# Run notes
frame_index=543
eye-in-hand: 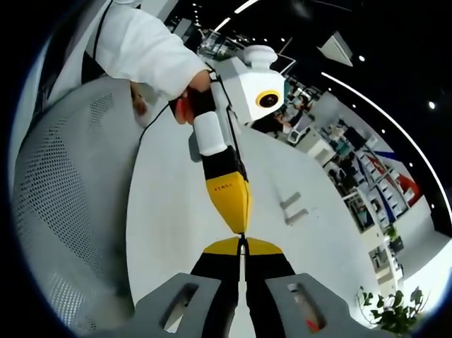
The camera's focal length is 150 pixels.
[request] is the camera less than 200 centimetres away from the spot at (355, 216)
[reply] No.
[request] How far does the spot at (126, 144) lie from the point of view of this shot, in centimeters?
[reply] Around 24.2 centimetres.
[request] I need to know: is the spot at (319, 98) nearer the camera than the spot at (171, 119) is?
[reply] No.
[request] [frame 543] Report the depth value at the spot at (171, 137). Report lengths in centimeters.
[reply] Around 36.4 centimetres.
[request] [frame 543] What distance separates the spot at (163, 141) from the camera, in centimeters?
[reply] Around 33.5 centimetres.
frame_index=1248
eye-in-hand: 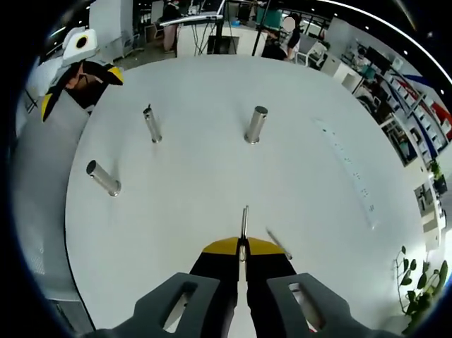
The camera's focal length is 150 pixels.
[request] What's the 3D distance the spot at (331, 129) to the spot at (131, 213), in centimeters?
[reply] Around 45.5 centimetres.
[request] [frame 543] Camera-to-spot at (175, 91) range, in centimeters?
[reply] Around 14.2 centimetres.
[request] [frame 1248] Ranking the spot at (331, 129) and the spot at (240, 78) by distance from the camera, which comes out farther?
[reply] The spot at (240, 78).
